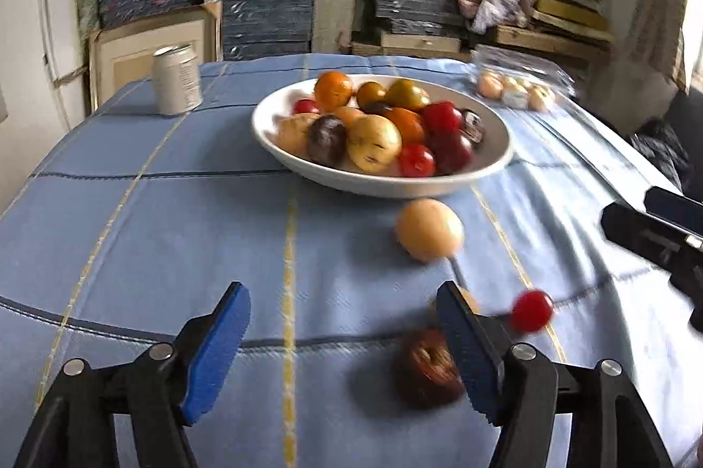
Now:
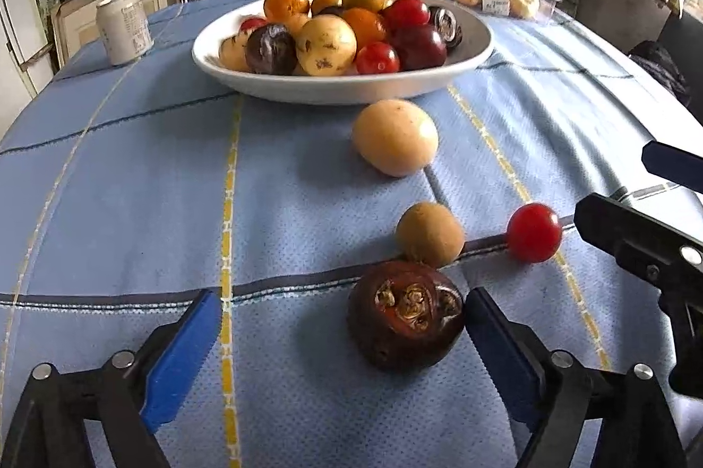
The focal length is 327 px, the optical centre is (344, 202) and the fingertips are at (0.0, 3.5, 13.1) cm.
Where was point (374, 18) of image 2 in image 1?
[414, 118]
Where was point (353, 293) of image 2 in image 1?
[394, 351]
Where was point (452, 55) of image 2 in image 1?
[477, 155]
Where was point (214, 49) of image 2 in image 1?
[271, 125]
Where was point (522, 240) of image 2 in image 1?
[522, 316]
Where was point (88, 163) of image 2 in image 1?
[145, 209]
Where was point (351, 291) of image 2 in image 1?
[392, 349]
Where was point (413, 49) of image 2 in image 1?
[447, 153]
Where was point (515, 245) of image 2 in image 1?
[517, 320]
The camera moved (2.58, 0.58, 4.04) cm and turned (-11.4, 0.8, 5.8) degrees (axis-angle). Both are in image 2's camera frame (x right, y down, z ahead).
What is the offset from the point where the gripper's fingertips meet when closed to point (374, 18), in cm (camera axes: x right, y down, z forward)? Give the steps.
Match in image 1: (414, 118)
Lens distortion: large, but it has little effect on this depth
With the camera's turn undone = (414, 118) rotated by (11.4, -0.8, -5.8) degrees = (402, 37)
Shift in x = 402 - 374 = 28 px
Pixels from centre = 402 - 344 = 58 px
Depth = (focal length × move right - pixels from centre × move ahead) / shift = (327 × 2.58 - 58 × 4.04) / 28 = (843.66 - 234.32) / 28 = 609.34 / 28 = 21.8 cm
Right of the camera ≈ 2.3 cm
Down from the camera ≈ -13.9 cm
Offset = (right, down, depth) - fingertips = (2.3, -13.9, 21.8) - (0.0, 3.5, 13.1) = (2.3, -17.4, 8.7) cm
Between the fingers? no
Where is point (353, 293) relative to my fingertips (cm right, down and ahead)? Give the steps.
Match in image 1: (394, 351)
Lens distortion: too large to triangulate
Depth by eye ≈ 11.6 cm
Right of the camera = (x - centre x) × depth / focal length = (353 - 344) × 11.6 / 327 = 0.3 cm
Down from the camera = (y - centre y) × depth / focal length = (293 - 202) × 11.6 / 327 = 3.2 cm
Offset = (right, down, depth) - fingertips = (0.3, 3.2, 11.6) - (0.0, 3.5, 13.1) = (0.3, -0.3, -1.5) cm
Between the fingers? yes
